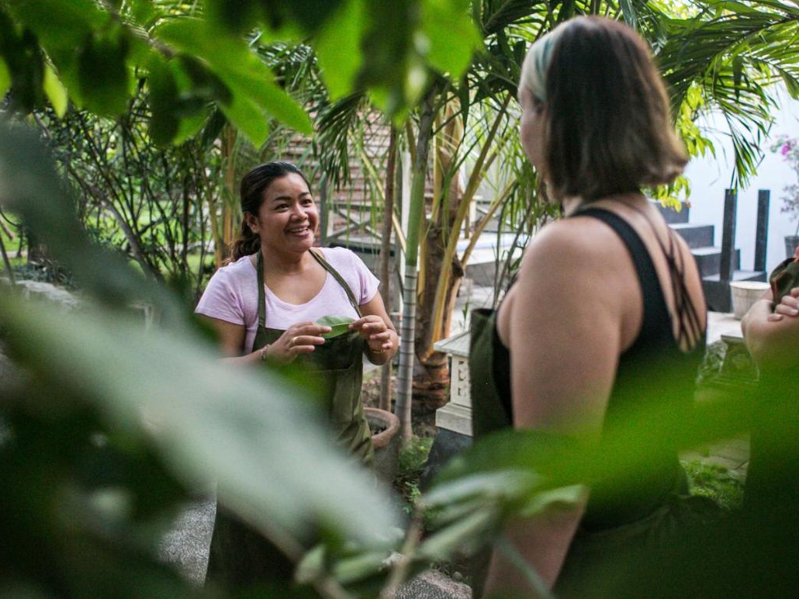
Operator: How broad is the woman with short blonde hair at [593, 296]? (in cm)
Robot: ~42.5 cm
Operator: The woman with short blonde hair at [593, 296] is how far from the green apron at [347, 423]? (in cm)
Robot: ~159.6 cm
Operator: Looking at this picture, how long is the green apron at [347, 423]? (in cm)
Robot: ~87.6 cm
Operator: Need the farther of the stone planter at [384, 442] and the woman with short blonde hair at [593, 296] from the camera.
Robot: the stone planter
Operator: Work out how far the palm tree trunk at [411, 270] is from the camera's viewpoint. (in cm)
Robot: ~478.5 cm
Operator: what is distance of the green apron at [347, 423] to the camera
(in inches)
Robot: ~145.4 in
